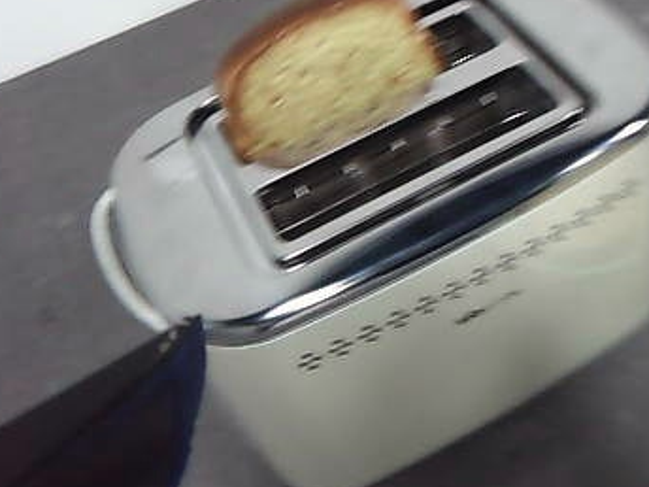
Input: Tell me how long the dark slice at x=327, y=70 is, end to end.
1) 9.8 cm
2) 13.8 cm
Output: 1
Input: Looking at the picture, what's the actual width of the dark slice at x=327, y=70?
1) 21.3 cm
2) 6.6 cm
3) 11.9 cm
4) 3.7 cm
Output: 2
